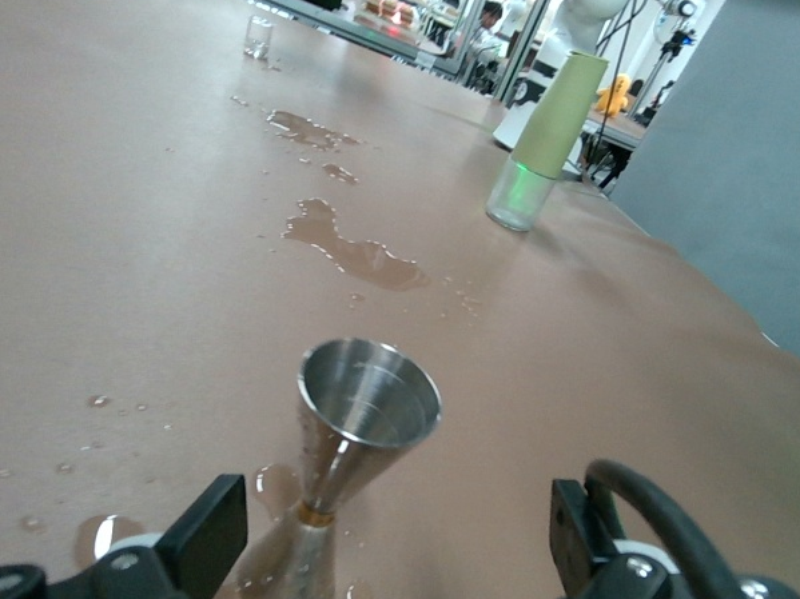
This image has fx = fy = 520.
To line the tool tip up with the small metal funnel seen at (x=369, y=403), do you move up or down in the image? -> Up.
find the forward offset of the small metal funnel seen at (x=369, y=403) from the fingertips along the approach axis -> 0.9 in.
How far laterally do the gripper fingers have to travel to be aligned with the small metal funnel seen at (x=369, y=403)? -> Left 0.5 in.
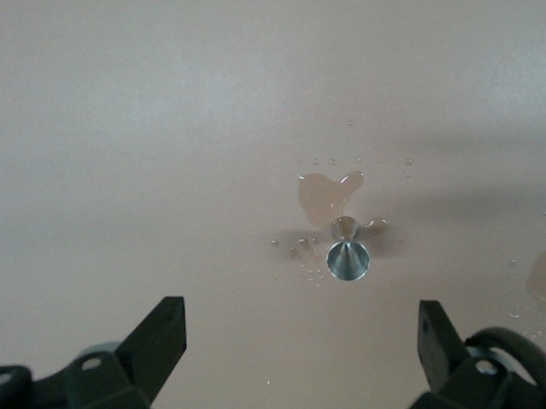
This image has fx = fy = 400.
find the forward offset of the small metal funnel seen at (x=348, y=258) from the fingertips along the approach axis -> 11.0 in.
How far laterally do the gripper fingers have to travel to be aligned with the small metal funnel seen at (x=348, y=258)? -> Right 1.3 in.
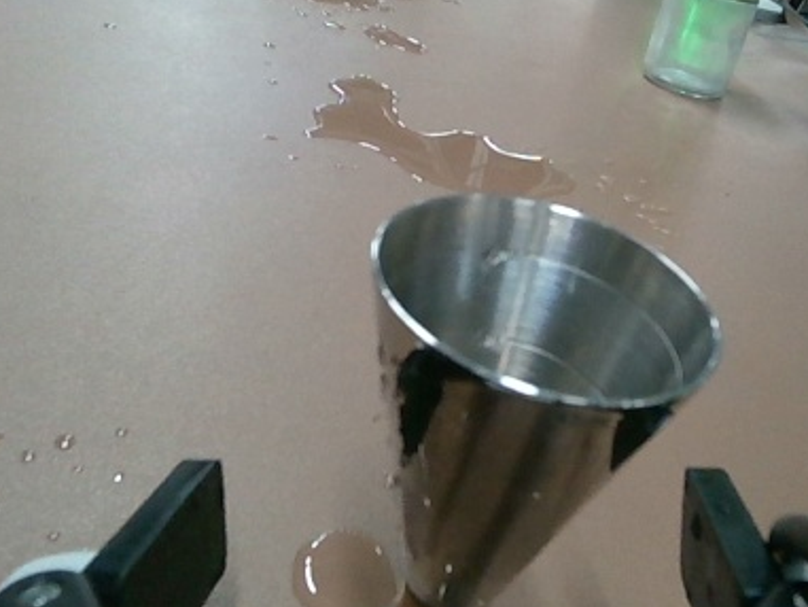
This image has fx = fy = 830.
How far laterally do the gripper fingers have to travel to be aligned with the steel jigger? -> Right 0.6 in.
